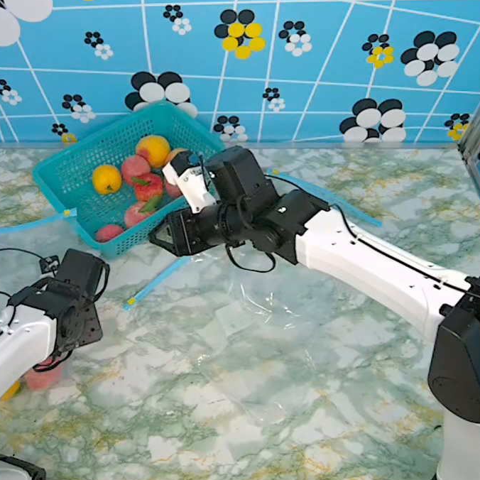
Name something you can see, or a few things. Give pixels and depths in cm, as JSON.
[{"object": "yellow round peach", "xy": [107, 178], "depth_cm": 110.2}, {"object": "teal plastic mesh basket", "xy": [69, 175], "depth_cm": 110.4}, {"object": "yellow red peach top", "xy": [153, 148], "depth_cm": 114.2}]
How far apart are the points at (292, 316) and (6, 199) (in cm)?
65.2
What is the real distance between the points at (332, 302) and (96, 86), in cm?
66.5
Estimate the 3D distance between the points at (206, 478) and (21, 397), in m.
0.326
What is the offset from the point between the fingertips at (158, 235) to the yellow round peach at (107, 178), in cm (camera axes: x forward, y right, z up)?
27.1, -12.3, 9.8
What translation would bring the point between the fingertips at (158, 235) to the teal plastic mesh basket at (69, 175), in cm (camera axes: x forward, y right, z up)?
27.3, -20.4, 10.4
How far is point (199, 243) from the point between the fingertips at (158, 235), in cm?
10.3
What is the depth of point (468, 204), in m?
1.119
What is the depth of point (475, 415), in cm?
50.2
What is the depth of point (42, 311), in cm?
61.6
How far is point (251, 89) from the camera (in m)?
1.153
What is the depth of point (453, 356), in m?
0.480
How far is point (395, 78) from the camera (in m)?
1.135
